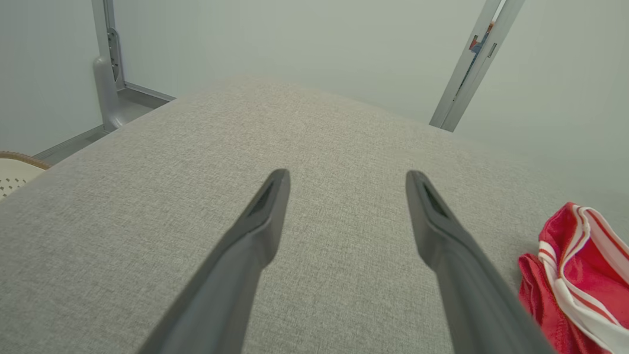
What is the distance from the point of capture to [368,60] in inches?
29.69

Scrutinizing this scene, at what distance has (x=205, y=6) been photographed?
0.796 m

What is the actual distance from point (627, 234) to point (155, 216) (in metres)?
0.521

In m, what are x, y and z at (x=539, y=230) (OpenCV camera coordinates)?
(0.241, 0.058, 0.290)

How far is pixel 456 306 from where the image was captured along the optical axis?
0.212 ft

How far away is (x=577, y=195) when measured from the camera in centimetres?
37.7

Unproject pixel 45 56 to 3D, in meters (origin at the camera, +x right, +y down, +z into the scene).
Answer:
(-0.533, -0.239, 0.579)

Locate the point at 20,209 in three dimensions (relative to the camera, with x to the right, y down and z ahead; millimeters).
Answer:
(-216, 24, 221)

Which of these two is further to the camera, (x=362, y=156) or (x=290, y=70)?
(x=290, y=70)

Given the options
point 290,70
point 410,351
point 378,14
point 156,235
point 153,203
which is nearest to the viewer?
point 410,351

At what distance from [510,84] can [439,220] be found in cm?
80.1

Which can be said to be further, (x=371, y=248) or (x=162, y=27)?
(x=162, y=27)

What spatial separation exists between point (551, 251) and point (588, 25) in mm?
678

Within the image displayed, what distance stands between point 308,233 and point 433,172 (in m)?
0.187

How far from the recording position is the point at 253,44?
0.817m

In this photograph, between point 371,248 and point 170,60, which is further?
point 170,60

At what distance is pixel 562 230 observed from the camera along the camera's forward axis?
235 mm

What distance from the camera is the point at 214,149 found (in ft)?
1.005

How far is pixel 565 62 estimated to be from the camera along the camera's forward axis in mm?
620

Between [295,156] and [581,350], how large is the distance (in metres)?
0.280

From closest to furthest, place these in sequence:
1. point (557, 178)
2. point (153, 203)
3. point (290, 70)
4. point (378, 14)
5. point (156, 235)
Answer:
point (156, 235)
point (153, 203)
point (557, 178)
point (378, 14)
point (290, 70)

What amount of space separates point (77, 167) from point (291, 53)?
2.128ft

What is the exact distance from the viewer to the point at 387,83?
2.537ft
